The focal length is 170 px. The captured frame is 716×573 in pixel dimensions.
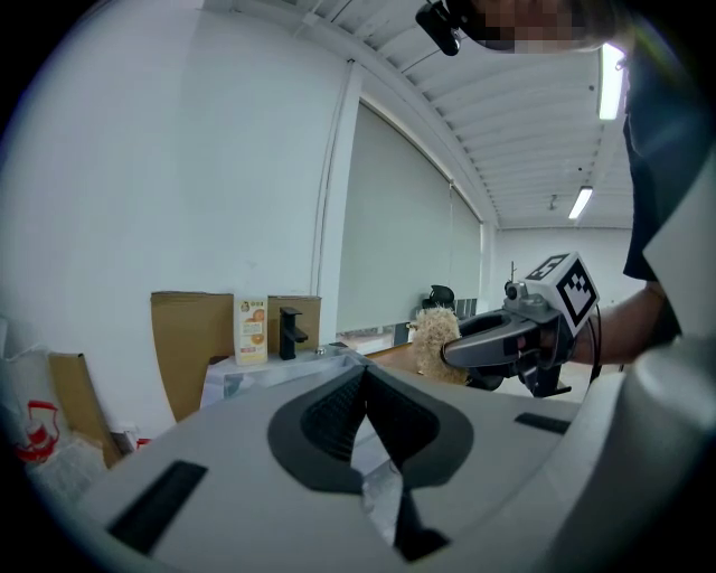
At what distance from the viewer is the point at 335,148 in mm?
701

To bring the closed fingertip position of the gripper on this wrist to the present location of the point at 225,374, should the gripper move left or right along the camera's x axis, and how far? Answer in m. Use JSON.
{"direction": "left", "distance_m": 0.376}

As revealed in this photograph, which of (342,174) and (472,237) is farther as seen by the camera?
(472,237)

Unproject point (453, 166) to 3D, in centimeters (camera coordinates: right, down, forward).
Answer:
(127.4, -163.3, 189.3)

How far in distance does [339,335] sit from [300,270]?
0.55 m

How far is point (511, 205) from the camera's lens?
2709 millimetres

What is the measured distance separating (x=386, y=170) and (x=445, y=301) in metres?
1.30

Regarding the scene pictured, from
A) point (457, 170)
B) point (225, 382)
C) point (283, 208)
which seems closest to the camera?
point (225, 382)

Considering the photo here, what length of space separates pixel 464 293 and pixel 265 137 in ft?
9.82

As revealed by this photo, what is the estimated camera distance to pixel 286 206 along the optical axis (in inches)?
24.15

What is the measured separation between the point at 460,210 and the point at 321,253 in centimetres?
264.4

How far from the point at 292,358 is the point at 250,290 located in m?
0.28

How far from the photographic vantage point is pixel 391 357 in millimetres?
935

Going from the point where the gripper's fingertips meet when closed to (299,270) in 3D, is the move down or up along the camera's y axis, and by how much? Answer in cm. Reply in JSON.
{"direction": "up", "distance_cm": 10.9}

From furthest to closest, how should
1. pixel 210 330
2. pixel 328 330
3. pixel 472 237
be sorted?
1. pixel 472 237
2. pixel 328 330
3. pixel 210 330

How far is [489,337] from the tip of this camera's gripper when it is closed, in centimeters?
12.1

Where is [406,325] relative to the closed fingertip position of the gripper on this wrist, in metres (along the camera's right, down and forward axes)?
(0.407, 0.327, 1.392)

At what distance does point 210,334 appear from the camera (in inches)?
16.93

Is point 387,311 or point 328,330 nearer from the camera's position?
point 328,330

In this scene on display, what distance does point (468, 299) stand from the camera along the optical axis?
2.68 metres

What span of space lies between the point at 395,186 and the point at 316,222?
0.97 metres

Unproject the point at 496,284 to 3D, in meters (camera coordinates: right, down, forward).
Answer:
(3.139, 0.022, 3.340)

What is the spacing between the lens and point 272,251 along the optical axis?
1.933 feet

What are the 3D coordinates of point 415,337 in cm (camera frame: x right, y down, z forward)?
(5.9, 5.8, 17.4)

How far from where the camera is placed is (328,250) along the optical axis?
0.72 metres

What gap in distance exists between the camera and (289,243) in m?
0.63

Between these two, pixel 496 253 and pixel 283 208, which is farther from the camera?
pixel 496 253
